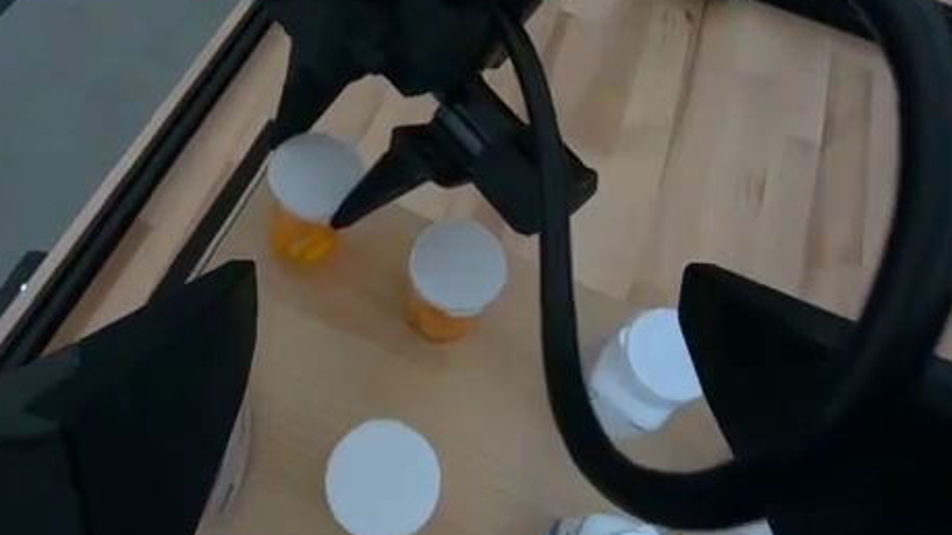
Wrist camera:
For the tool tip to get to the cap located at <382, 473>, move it 3 centimetres left, 14 centimetres down and 11 centimetres forward.
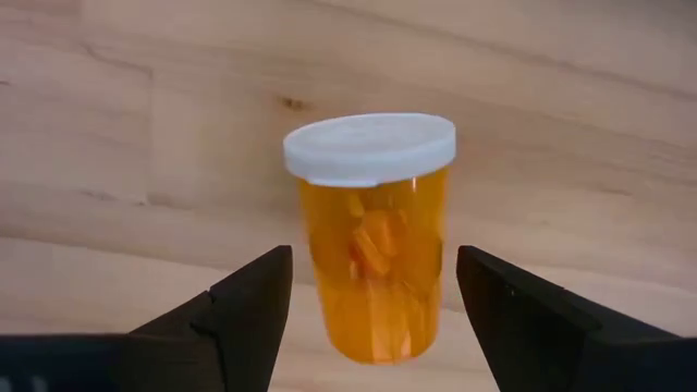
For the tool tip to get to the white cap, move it 1 centimetre left, 4 centimetres up and 1 centimetre back.
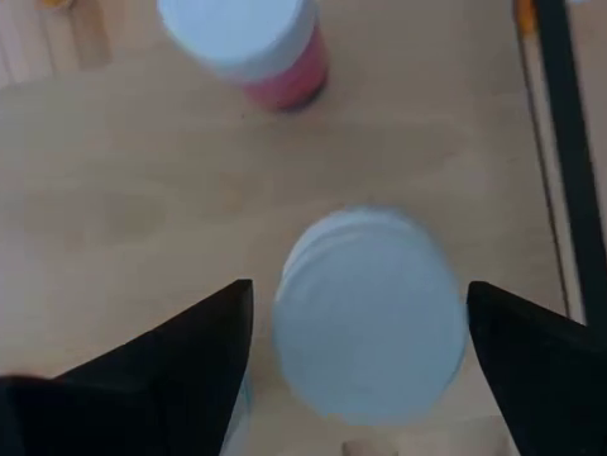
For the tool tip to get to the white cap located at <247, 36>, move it 3 centimetres left, 7 centimetres up and 2 centimetres forward.
